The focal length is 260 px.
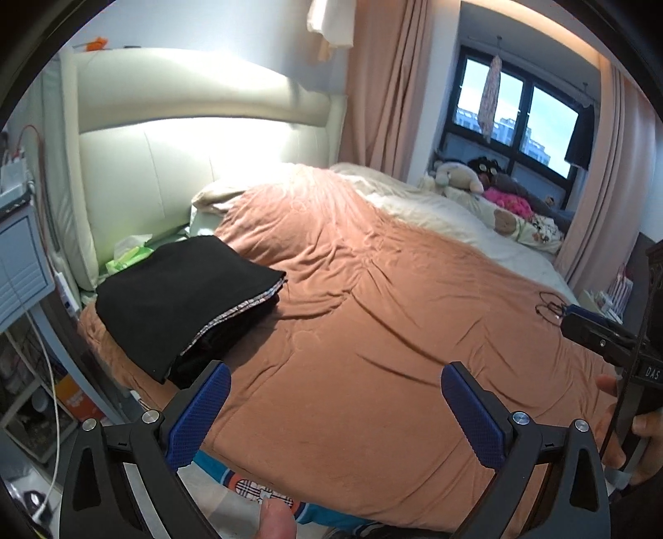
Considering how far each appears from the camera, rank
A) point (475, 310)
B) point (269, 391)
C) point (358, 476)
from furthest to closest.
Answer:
point (475, 310), point (269, 391), point (358, 476)

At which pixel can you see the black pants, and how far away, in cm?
(182, 303), 32.5 cm

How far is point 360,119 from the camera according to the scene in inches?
54.59

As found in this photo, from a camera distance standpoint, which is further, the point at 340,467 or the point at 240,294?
the point at 240,294

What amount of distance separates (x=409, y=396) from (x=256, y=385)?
25.0 cm

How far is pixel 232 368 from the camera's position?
372 mm

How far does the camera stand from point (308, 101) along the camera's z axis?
1110 millimetres

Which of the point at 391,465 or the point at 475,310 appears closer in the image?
the point at 391,465

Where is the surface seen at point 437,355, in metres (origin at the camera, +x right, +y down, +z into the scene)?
(0.213, 0.141, 0.473)

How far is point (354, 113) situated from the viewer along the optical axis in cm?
138.3

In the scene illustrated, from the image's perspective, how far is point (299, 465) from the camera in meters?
0.268

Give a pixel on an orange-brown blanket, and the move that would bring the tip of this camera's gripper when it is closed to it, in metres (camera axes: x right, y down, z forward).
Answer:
(394,311), offset (0.142, 0.023, 0.444)

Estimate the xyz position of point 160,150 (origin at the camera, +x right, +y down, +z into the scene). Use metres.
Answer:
(-0.495, -0.390, 0.526)

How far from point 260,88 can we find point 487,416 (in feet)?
3.877

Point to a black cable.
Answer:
(551,307)

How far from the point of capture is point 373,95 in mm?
1273

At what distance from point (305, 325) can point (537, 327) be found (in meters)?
0.715

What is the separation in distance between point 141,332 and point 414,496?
43.6 cm

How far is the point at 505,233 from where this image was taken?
1.389m

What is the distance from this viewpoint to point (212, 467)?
1.118 feet
